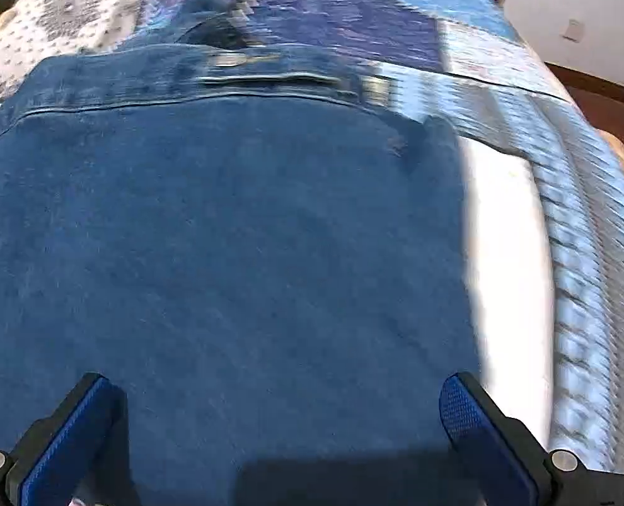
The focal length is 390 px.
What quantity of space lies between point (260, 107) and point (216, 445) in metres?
0.143

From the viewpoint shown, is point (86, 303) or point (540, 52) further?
point (540, 52)

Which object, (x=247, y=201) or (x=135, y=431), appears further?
(x=247, y=201)

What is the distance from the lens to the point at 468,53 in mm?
353

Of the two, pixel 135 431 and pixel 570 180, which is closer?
pixel 135 431

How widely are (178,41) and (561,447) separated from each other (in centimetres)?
28.0

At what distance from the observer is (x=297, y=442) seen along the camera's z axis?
0.349 ft

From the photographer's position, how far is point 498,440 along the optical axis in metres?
0.078

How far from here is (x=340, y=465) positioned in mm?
104

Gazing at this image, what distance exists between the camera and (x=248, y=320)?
126 millimetres

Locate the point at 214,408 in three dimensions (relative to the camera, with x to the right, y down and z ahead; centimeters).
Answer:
(-2.9, 4.7, 10.9)

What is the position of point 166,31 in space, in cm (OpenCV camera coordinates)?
(-8.6, -13.9, 20.0)

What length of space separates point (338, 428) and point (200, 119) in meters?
0.143

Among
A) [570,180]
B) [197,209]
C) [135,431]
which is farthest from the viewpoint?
[570,180]

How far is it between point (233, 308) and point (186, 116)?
0.100 metres

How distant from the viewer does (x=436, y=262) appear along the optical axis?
0.478ft

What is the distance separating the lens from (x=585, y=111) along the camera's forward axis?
1.146 m

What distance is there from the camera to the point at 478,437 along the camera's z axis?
86 millimetres

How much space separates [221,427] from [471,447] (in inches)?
2.86

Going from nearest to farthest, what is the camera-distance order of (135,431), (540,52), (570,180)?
(135,431), (570,180), (540,52)

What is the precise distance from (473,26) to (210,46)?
0.367m

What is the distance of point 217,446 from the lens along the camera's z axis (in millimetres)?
104

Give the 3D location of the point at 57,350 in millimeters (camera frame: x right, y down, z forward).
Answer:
(-91, 35, 116)
